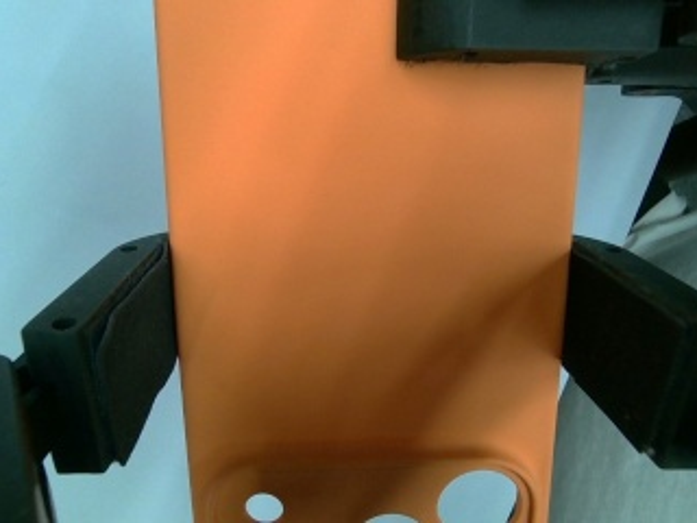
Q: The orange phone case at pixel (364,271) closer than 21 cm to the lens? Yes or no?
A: yes
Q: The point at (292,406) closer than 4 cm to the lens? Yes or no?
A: no
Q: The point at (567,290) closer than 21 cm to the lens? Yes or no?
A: yes
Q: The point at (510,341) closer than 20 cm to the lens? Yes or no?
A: yes
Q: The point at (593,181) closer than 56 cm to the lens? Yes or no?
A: yes
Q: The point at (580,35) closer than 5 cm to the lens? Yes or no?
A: no
